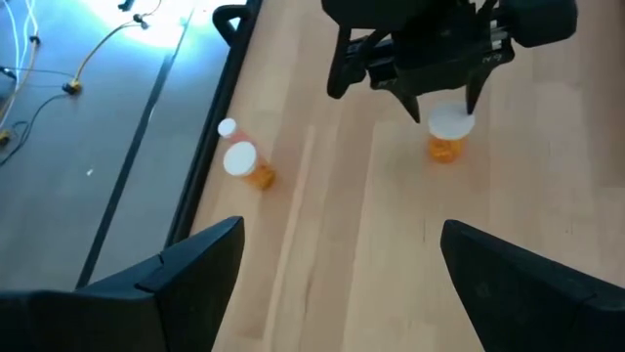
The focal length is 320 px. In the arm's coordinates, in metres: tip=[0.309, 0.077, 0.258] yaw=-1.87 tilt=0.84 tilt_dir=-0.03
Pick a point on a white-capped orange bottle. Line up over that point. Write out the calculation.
White-capped orange bottle: at (450, 122)
Where the gripper would land: (397, 299)
Gap right in the picture ≈ 0.077 m
Gap up in the picture ≈ 0.163 m
Picture right, in the arm's axes = (cos(yaw), sin(yaw)) = (cos(-1.87), sin(-1.87)) = (-0.295, -0.956)
Picture up, in the arm's axes = (-sin(yaw), cos(yaw)) = (0.956, -0.295)
Move = gap right · picture right + gap up · picture up = 0.077 · (-0.295, -0.956) + 0.163 · (0.956, -0.295) = (0.133, -0.122) m
Target = tip + move = (0.309, 0.077) + (0.133, -0.122) = (0.442, -0.045) m
Length of the move = √(0.133² + (-0.122)²) = 0.180 m
Lined up already (within 0.02 m)? 0.180 ≥ 0.02, so no
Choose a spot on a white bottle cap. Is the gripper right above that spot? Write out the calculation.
White bottle cap: at (227, 128)
Where the gripper would land: (397, 299)
Gap right in the picture ≈ -0.192 m
Gap up in the picture ≈ 0.213 m
Picture right, in the arm's axes = (cos(yaw), sin(yaw)) = (cos(-1.87), sin(-1.87)) = (-0.295, -0.956)
Picture up, in the arm's axes = (-sin(yaw), cos(yaw)) = (0.956, -0.295)
Move = gap right · picture right + gap up · picture up = -0.192 · (-0.295, -0.956) + 0.213 · (0.956, -0.295) = (0.260, 0.121) m
Target = tip + move = (0.309, 0.077) + (0.260, 0.121) = (0.569, 0.198) m
Length of the move = √(0.260² + 0.121²) = 0.287 m
Lined up (within 0.02 m)? 0.287 ≥ 0.02, so no
